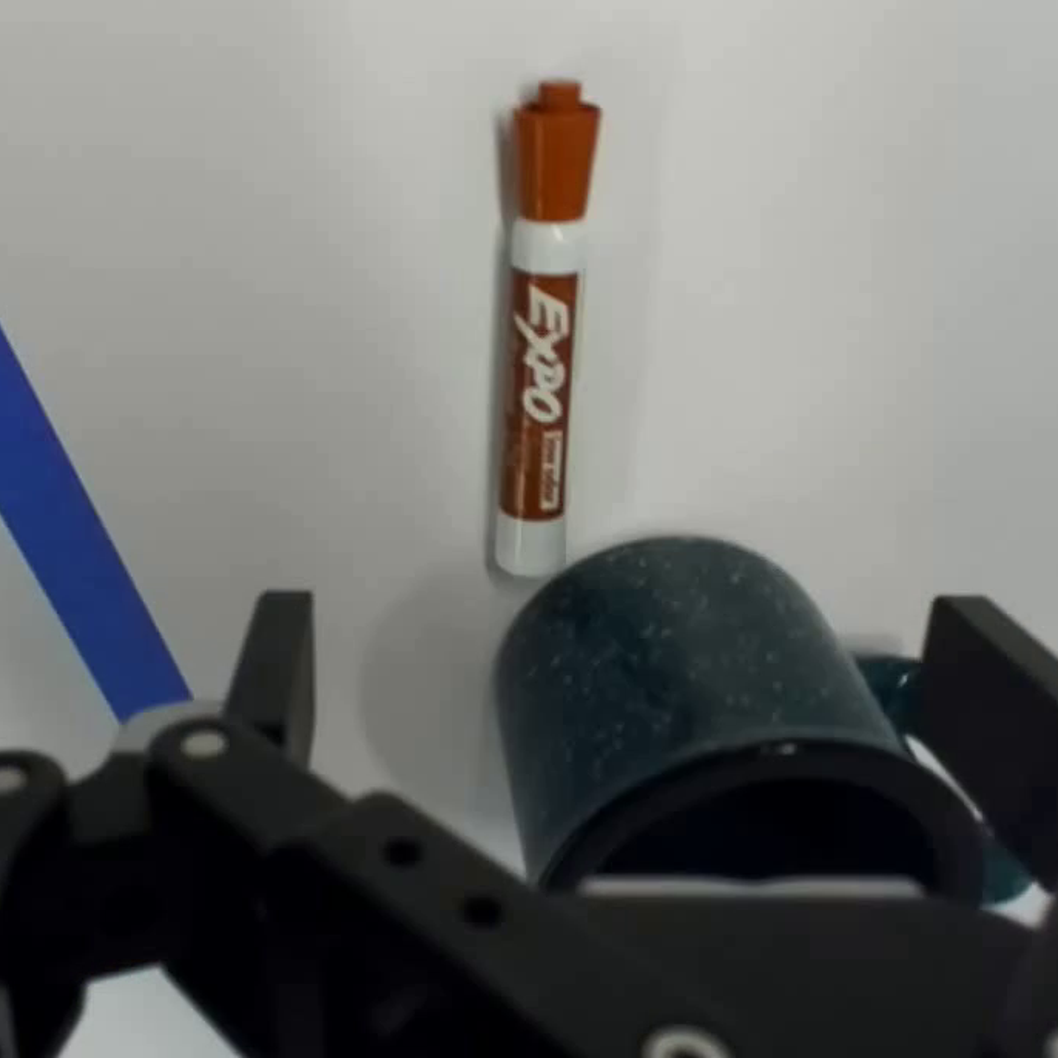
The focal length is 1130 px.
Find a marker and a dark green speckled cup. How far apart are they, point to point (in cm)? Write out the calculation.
Marker: pixel (557, 119), depth ≈ 23.5 cm
Dark green speckled cup: pixel (708, 759), depth ≈ 22.4 cm
Gap in the image plane ≈ 13.4 cm
Depth gap = 23.5 - 22.4 = 1.1 cm
Straight-line distance = sqrt(gap in the image plane^2 + depth gap^2) = sqrt(13.4^2 + 1.1^2) = 13.4 cm
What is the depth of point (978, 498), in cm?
29.7
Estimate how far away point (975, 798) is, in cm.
14.6
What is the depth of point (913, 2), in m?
0.235
